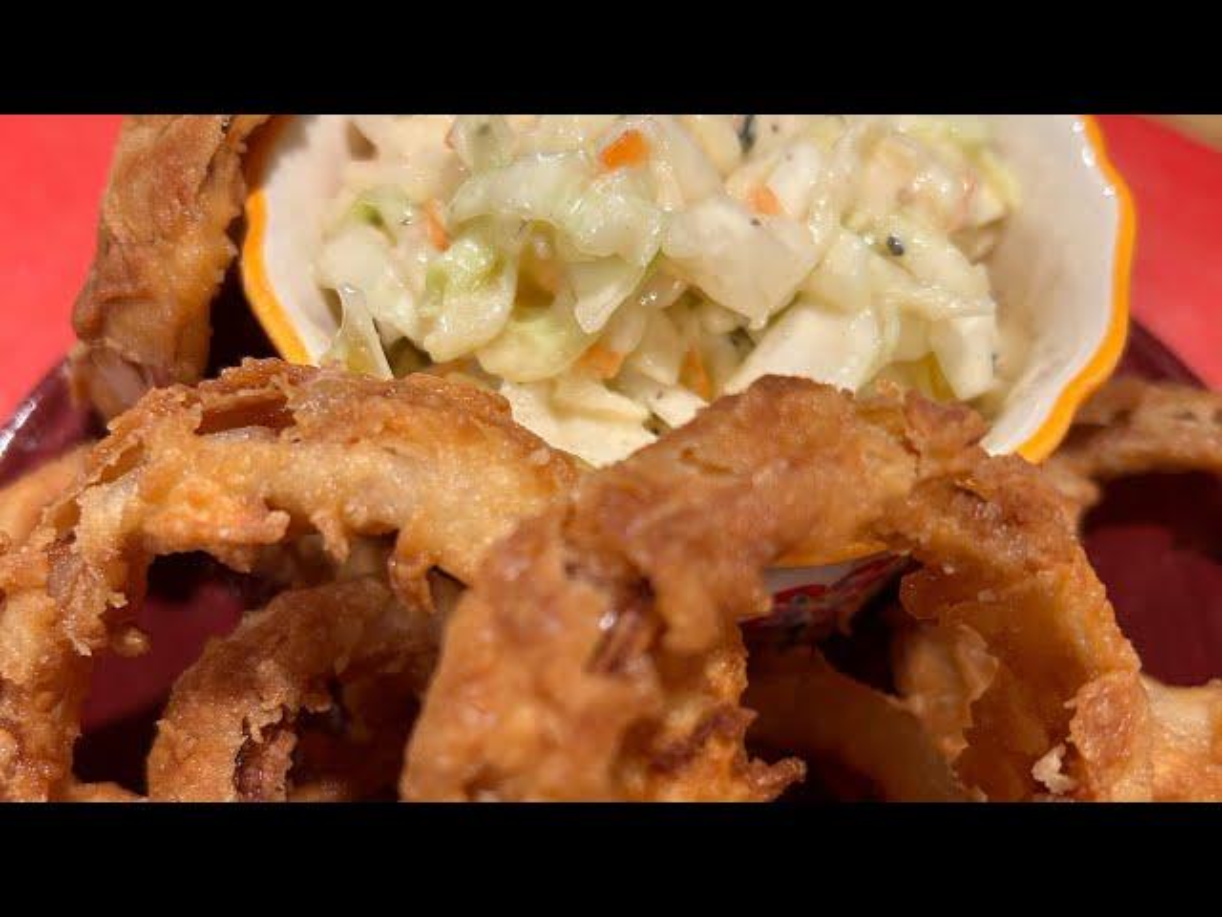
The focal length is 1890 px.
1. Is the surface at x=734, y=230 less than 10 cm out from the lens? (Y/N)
N
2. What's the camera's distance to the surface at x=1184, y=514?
20.6 cm
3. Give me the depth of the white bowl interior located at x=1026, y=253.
19.6 cm
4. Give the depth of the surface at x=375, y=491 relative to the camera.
14.3 cm
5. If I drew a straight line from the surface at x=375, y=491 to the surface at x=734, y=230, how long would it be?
5.2 cm
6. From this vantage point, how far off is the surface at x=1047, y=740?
15.1 cm
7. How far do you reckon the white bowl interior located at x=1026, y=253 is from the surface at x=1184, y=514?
3.5 cm
